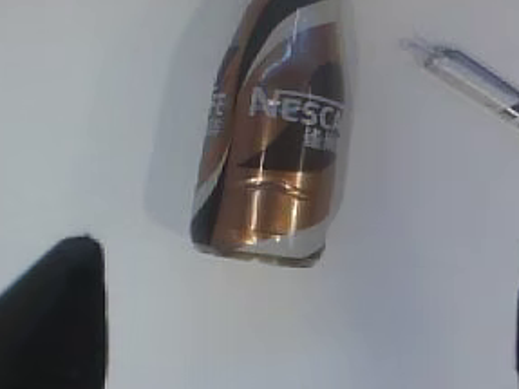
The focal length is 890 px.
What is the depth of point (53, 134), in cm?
40.0
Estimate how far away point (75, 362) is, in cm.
10.3
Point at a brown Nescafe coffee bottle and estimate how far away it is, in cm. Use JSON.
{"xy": [266, 185], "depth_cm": 35.2}
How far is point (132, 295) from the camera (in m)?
0.396
